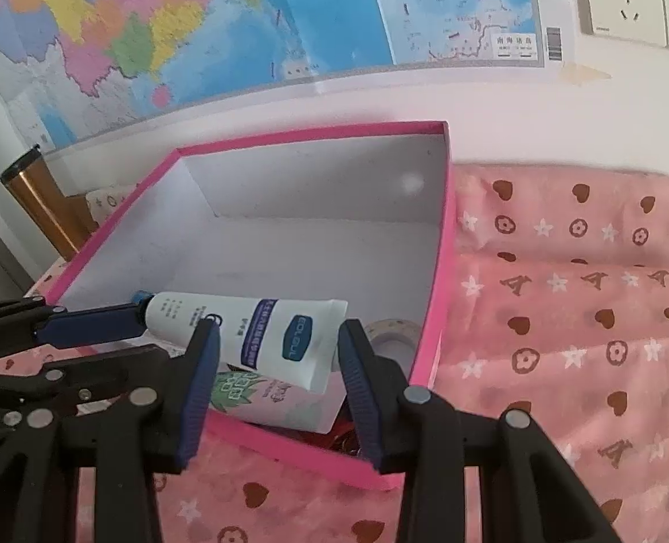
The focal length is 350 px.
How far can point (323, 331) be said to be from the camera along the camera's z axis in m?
0.124

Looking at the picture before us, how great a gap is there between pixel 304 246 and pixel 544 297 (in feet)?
0.759

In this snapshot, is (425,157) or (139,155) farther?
(139,155)

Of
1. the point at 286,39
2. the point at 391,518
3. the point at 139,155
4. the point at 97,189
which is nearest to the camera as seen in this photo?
the point at 391,518

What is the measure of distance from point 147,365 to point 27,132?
2.407 ft

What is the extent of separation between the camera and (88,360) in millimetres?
106

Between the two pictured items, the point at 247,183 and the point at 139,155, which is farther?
the point at 139,155

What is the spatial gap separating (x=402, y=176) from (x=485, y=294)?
0.401 ft

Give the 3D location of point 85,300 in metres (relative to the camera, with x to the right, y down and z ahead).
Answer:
(-0.224, 0.032, 0.263)

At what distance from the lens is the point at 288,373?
4.79 inches

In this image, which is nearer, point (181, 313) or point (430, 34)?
point (181, 313)

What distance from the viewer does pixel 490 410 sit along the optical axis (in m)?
0.203

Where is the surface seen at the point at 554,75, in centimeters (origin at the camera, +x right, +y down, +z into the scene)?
(19.0, -15.1, 21.6)

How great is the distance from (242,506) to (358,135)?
0.966 ft

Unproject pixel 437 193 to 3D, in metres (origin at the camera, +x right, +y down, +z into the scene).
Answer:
(0.092, -0.066, 0.296)

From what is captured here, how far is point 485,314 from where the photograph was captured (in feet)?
0.843

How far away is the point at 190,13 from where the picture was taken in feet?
0.843

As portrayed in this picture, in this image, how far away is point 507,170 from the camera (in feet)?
0.910

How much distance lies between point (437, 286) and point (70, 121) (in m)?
0.596

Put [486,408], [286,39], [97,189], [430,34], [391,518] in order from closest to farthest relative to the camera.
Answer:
[391,518] → [486,408] → [430,34] → [286,39] → [97,189]

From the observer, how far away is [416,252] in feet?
1.008

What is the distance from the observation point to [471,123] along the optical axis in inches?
10.88

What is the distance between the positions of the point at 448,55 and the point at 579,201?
0.562 ft
